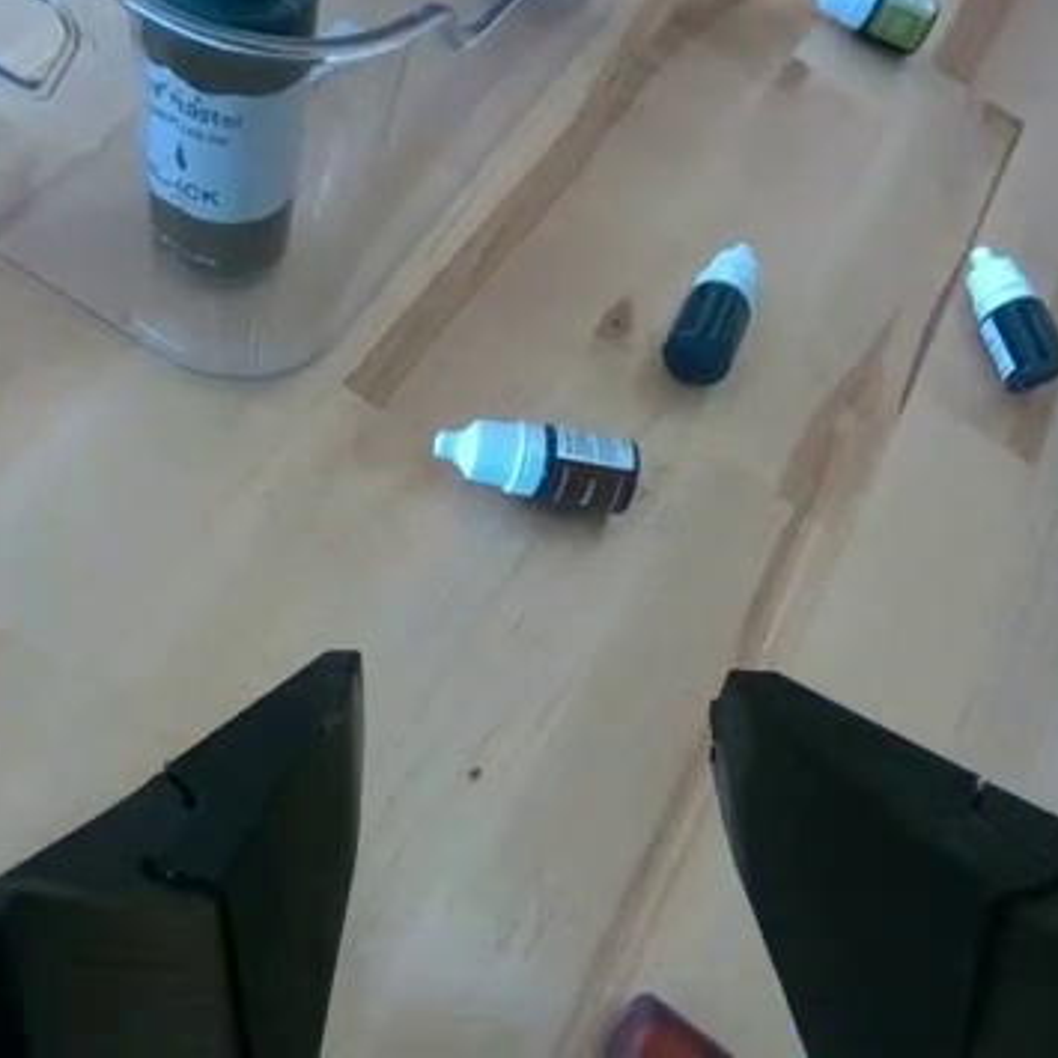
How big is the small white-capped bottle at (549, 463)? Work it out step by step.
Physical span ~ 4.8 cm
Endpoints: (437, 441), (636, 481)
Span in pixels = sqrt((636 - 437)**2 + (481 - 441)**2) = 203 px
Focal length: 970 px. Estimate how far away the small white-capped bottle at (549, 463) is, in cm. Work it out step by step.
Depth = focal length * physical span / span in pixels = 970 * 4.8 / 203 = 22.9 cm
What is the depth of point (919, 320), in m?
0.303
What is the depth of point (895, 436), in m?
0.279
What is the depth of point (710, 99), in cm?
32.5
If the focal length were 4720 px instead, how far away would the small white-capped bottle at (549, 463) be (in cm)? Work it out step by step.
Depth = focal length * physical span / span in pixels = 4720 * 4.8 / 203 = 111.6 cm
